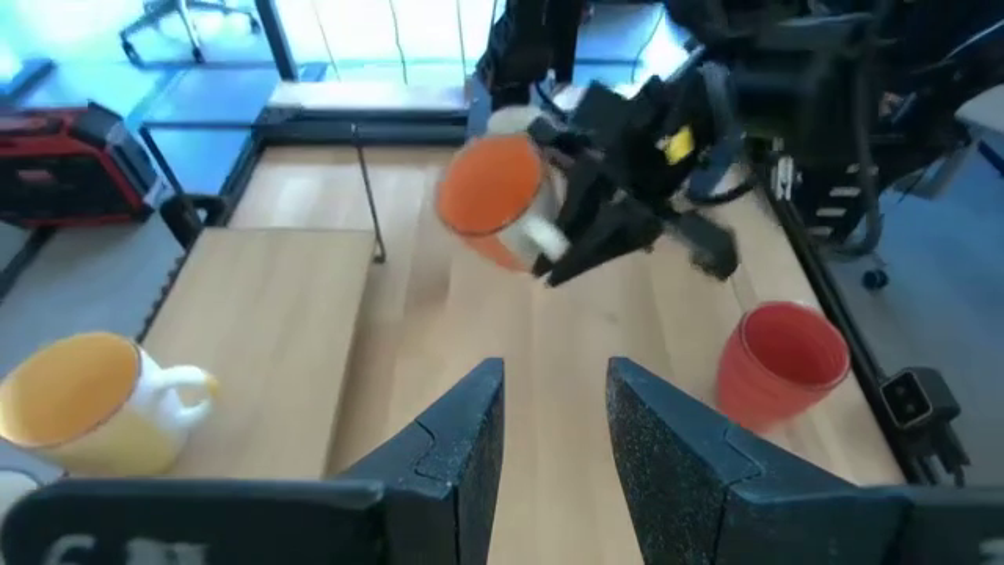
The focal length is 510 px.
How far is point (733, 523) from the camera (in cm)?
5.7
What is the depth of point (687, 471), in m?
0.068
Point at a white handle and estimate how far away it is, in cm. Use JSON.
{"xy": [542, 229], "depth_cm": 35.8}
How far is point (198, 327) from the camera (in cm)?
48.4
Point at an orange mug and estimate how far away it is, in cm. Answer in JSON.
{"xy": [496, 195], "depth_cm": 36.6}
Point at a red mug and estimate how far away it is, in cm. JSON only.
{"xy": [786, 355], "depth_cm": 45.8}
